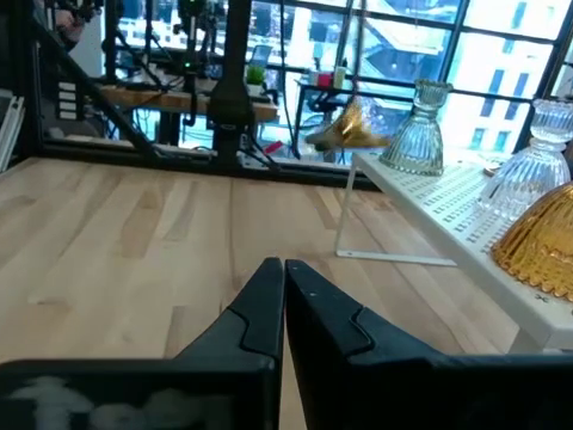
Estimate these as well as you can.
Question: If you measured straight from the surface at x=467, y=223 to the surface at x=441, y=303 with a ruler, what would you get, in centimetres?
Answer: Just about 18.3 cm.

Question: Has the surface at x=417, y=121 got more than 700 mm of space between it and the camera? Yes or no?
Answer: no

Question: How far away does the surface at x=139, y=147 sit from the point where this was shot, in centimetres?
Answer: The depth is 70.4 cm.

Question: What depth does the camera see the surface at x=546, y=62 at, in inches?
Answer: Close to 159.0 in.

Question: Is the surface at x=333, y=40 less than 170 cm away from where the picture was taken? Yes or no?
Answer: no

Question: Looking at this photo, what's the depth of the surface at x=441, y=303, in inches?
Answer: 17.7 in.

